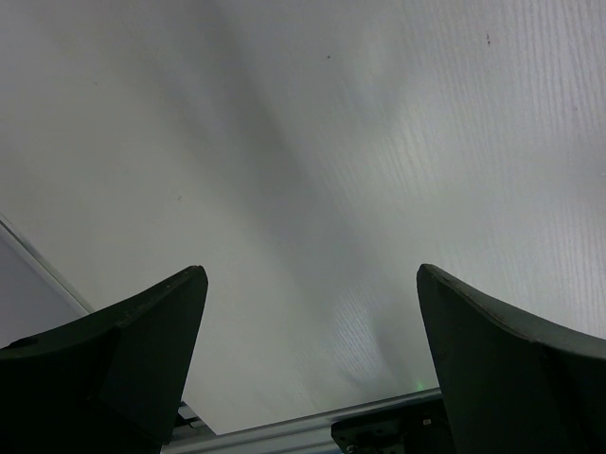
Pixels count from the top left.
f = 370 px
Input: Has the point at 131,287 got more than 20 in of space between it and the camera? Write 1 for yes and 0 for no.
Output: 0
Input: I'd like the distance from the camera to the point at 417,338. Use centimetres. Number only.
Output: 30.8
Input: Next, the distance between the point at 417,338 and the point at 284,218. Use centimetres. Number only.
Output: 15.5
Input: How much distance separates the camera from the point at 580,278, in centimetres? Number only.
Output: 26.6
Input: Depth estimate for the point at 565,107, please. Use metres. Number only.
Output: 0.208
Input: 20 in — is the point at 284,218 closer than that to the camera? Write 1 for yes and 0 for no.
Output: 1
